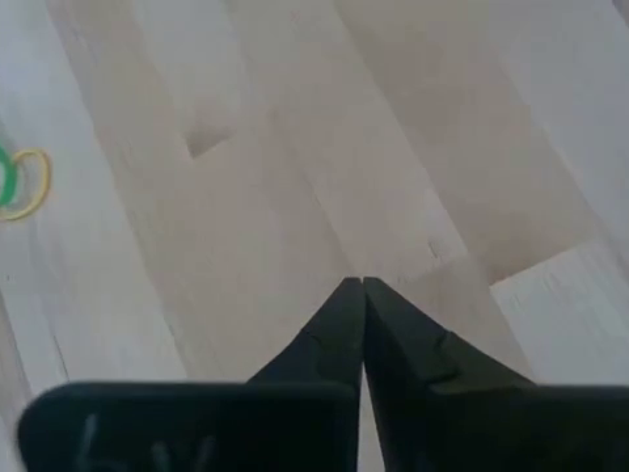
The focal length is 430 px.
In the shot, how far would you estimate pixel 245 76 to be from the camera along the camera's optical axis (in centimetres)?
20.7

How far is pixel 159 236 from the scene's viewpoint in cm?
21.2

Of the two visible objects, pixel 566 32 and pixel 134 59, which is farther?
pixel 134 59

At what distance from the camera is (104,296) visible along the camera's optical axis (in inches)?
8.59

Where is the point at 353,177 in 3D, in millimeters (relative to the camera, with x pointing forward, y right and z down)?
(187, 17, -26)

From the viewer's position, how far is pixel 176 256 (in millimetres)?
208

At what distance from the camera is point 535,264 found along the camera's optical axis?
0.535ft

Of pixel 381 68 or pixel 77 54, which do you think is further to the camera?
pixel 77 54

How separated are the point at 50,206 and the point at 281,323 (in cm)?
14.8

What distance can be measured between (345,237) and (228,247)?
0.184 feet

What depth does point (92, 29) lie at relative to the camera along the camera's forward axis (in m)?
0.238

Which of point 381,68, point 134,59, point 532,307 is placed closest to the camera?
point 532,307

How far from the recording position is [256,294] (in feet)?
0.638

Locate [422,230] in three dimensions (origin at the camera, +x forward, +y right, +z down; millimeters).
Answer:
(177, 45, -2)

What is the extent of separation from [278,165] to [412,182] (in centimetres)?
6.2

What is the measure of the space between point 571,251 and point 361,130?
0.098m

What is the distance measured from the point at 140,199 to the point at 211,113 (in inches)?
2.25

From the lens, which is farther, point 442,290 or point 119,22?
point 119,22

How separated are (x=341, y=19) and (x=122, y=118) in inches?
4.88

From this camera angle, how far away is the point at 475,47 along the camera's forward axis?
17.8 cm

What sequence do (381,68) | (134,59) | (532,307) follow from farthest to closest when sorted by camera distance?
(134,59) → (381,68) → (532,307)

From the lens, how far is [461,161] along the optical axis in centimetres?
17.5

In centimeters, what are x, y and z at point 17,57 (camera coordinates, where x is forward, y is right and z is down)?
(25.2, -17.6, -10.6)
